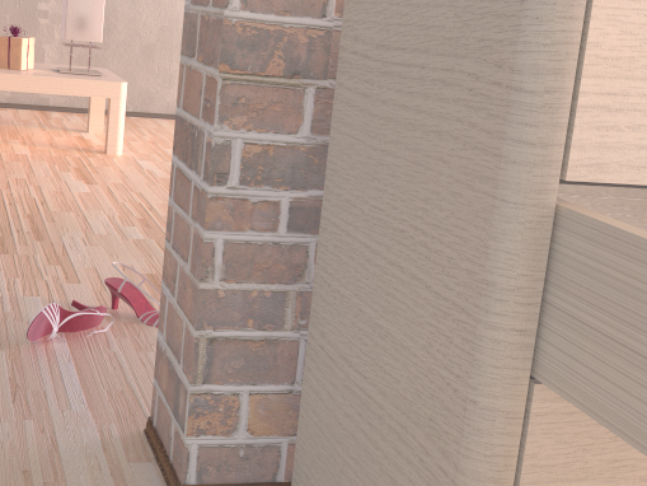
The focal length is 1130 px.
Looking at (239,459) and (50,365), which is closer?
(239,459)

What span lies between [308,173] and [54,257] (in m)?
1.18

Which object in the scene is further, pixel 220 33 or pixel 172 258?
pixel 172 258

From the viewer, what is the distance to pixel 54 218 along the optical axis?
8.59ft

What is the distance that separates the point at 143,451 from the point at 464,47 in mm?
731

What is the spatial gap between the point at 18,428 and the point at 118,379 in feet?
0.76

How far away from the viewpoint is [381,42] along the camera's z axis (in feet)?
3.34

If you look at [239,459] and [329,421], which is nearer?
[329,421]

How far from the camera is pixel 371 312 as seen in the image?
1.02 m

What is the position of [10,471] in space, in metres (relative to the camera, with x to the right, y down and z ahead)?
(-0.36, 0.26, 1.27)

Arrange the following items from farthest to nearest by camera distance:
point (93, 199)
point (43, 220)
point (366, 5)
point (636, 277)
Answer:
point (93, 199) → point (43, 220) → point (366, 5) → point (636, 277)

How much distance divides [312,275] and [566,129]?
509mm

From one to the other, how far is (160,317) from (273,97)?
36cm

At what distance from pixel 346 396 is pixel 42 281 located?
3.73 feet

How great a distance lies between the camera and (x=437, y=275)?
35.1 inches

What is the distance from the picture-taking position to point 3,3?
451 cm

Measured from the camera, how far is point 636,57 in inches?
30.7

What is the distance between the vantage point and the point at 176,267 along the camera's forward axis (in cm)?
131

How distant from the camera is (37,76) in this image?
139 inches

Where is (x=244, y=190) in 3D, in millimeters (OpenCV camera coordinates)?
(-84, -56, 1191)

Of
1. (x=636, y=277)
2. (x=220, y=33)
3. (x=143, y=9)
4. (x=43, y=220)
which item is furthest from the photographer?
(x=143, y=9)

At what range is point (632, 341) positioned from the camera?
0.71m

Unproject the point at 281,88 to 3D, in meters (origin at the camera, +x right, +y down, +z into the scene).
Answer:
(-0.04, -0.16, 1.18)
